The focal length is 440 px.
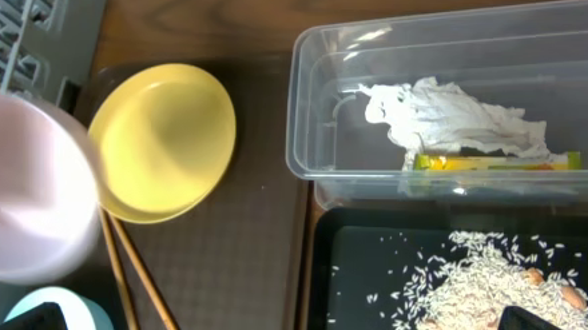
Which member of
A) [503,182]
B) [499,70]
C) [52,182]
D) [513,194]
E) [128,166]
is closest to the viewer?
[52,182]

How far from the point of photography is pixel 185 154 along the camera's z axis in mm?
472

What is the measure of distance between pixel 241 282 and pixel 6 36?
0.47 metres

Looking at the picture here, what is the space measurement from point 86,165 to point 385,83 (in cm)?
28.2

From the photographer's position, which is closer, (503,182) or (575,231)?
(503,182)

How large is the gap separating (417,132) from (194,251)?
0.24 metres

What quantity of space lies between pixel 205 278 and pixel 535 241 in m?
0.30

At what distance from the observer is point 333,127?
436mm

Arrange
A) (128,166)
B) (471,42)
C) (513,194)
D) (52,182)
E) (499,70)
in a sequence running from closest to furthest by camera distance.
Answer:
1. (52,182)
2. (513,194)
3. (471,42)
4. (499,70)
5. (128,166)

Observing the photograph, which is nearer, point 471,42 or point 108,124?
point 471,42

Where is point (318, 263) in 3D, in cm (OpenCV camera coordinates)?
(2.2, 9.1, 39.7)

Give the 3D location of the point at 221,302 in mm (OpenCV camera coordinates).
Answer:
(-70, 132, 409)

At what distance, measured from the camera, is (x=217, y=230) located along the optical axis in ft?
1.43

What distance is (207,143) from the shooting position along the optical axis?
0.47 metres

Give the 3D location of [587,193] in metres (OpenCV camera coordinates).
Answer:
(0.221, 0.021, 0.334)

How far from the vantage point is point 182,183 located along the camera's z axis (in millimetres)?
460

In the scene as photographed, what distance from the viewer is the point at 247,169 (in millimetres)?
450

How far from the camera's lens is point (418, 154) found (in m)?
0.39

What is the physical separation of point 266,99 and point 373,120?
12.0 cm

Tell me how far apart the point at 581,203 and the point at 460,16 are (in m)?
0.18

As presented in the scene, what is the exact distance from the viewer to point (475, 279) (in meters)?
0.36

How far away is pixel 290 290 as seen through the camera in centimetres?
39.8

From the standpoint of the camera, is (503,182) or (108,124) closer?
(503,182)
